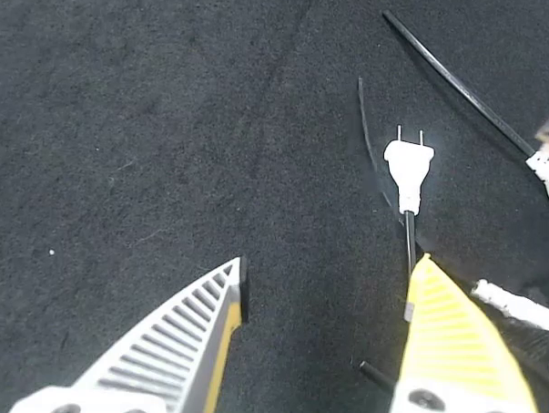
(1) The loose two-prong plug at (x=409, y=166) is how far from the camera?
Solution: Around 21.5 centimetres.
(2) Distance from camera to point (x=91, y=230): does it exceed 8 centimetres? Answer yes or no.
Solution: Yes.
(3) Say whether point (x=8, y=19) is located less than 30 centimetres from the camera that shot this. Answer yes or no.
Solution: Yes.
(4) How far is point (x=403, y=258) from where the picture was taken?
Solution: Around 20.8 centimetres.
